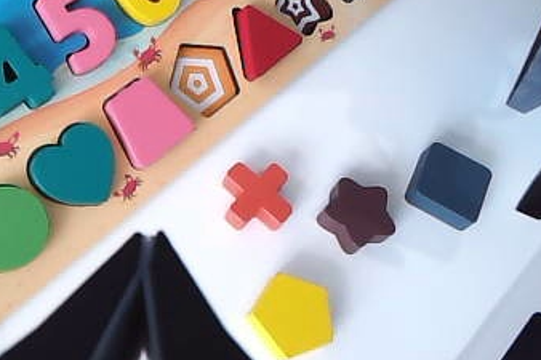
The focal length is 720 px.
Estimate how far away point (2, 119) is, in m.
0.299
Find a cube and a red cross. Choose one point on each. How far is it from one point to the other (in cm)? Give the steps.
Cube: pixel (447, 186), depth ≈ 33.9 cm
Red cross: pixel (258, 196), depth ≈ 32.4 cm
Gap in the image plane ≈ 8.9 cm
Depth gap = 33.9 - 32.4 = 1.5 cm
Total distance = √(gap in the image plane² + depth gap²) = √(8.9² + 1.5²) = 9.0 cm
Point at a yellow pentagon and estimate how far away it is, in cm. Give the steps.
Position in the image: (290, 316)
Edge pixels: (275, 274), (307, 352)
Apparent span = √((307 - 275)² + (352 - 274)²) = 84 px
Real span ≈ 3.4 cm
Depth = focal length × real span / apparent span = 720 × 3.4 / 84 = 29.1 cm
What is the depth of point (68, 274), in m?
0.299
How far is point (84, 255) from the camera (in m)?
0.303
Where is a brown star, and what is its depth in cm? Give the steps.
Position in the image: (359, 213)
Edge pixels: (334, 187), (383, 240)
Apparent span = √((383 - 334)² + (240 - 187)²) = 72 px
Real span ≈ 3.1 cm
Depth = focal length × real span / apparent span = 720 × 3.1 / 72 = 31.0 cm
